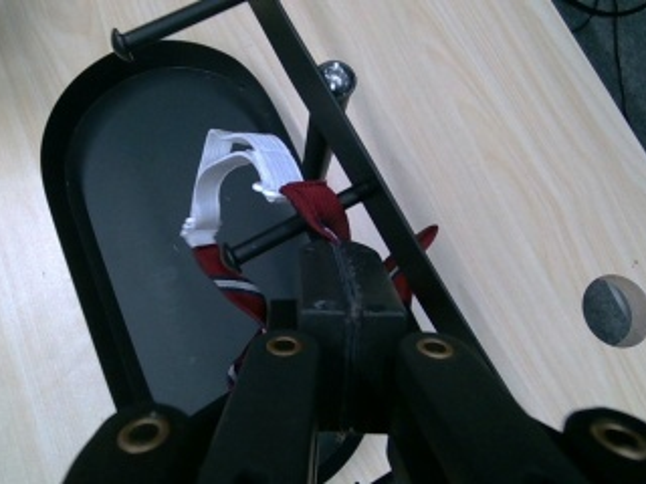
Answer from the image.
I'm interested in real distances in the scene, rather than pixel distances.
Question: So how far is the spot at column 283, row 113 from the spot at column 194, row 130?
Answer: approx 2.6 inches

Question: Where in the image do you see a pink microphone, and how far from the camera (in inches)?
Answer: There isn't a pink microphone in this view.

Question: Find the black rack. Give the pixel, then the depth in inches.
Answer: column 338, row 130, 4.9 inches

